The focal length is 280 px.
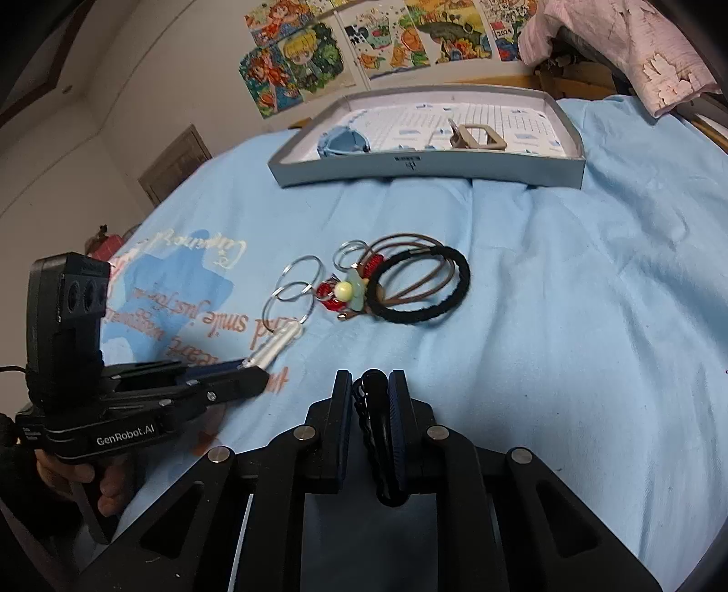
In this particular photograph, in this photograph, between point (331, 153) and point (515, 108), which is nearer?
point (331, 153)

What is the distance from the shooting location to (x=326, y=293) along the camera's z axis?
187 millimetres

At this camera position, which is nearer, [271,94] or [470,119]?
[470,119]

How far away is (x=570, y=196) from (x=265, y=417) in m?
0.25

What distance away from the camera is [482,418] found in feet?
0.31

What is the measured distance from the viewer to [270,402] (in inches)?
5.47

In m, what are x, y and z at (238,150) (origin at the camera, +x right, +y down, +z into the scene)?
(-0.219, -0.267, 0.389)

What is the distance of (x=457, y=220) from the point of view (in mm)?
192

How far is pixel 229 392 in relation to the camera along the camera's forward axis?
0.451ft

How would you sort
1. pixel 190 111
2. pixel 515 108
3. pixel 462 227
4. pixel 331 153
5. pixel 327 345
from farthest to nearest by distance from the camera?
pixel 190 111, pixel 515 108, pixel 331 153, pixel 462 227, pixel 327 345

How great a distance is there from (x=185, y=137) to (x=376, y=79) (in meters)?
1.20

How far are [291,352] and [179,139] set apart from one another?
187.3 cm

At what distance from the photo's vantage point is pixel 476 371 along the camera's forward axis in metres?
0.11

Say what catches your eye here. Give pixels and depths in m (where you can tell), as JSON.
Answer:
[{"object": "grey box lid", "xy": [428, 166], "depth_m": 0.226}, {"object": "light blue blanket", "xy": [569, 296], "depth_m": 0.107}, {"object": "beige clip", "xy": [473, 137]}, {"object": "green flower clip", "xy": [348, 292], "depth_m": 0.158}, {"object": "black hair tie", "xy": [419, 285]}]

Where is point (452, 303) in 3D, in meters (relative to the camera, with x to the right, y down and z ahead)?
(0.043, -0.002, 0.133)

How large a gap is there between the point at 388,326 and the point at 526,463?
0.325 feet

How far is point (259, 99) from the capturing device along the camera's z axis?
1.00 m

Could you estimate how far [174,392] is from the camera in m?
0.11
